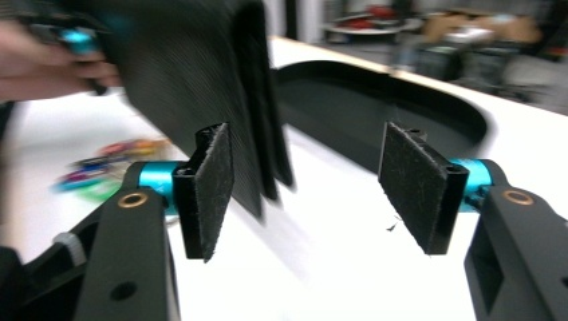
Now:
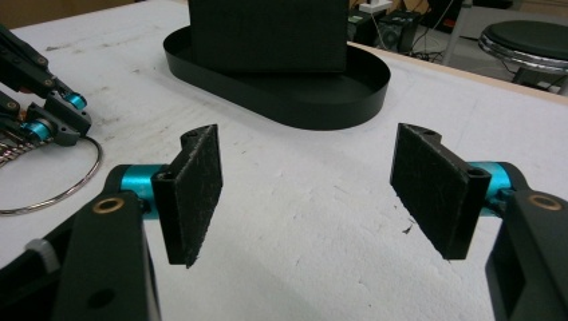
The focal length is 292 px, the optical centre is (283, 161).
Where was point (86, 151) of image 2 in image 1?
hidden
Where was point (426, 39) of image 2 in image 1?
[530, 70]
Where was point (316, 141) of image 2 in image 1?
hidden
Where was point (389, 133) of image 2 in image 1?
hidden
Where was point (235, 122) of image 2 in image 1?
[323, 165]
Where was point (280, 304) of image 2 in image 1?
out of view
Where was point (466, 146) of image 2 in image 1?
out of view
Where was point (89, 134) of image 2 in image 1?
hidden
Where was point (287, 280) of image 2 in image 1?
out of view
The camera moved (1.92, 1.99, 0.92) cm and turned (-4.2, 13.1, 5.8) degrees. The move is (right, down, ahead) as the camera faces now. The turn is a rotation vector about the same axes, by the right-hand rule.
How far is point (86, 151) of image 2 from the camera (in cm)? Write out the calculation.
In image 1: hidden, so can't triangulate
Depth by eye ~ 25.1 cm
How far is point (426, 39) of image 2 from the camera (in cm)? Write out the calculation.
In image 1: (530, 70)
Lens distortion: small
Without the rotation = (530, 70) rotated by (4.2, -13.1, -5.8) degrees = (428, 42)
Shift in y = 42 - 39 = 3 px, too small to triangulate
Depth by eye ~ 221.7 cm
